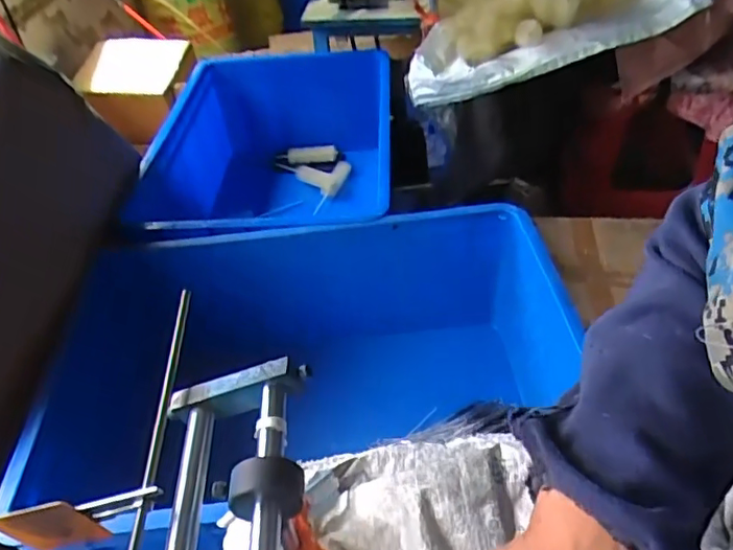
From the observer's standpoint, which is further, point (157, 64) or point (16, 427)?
point (157, 64)

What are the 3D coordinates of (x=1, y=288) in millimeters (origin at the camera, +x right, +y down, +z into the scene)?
(-465, 17, 748)

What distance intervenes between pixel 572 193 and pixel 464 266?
2.082 feet

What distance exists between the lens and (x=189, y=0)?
182.7 centimetres

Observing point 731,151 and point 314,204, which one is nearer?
point 731,151

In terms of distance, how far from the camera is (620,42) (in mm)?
1041

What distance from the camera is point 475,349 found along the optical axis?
988mm

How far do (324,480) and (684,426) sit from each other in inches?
11.19

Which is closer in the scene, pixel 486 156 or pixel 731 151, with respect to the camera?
pixel 731 151

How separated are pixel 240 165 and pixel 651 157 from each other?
95.4cm

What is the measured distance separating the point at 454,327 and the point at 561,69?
1.710ft

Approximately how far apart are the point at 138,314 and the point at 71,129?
0.27 meters

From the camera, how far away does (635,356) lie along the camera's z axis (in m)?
0.31

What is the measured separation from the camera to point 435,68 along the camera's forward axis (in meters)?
1.14

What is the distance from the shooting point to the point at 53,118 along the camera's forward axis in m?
0.76

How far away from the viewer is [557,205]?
1.40 m

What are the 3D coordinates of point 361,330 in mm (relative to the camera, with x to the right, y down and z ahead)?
(-8, 92, 968)

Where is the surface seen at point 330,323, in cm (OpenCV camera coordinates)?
(-5.9, 7.9, 95.4)

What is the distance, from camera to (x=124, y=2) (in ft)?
5.29

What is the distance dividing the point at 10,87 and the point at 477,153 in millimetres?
1004

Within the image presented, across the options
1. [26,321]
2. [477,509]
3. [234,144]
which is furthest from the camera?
[234,144]

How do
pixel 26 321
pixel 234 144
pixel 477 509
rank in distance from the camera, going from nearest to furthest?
pixel 477 509 < pixel 26 321 < pixel 234 144

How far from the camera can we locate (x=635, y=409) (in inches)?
11.25
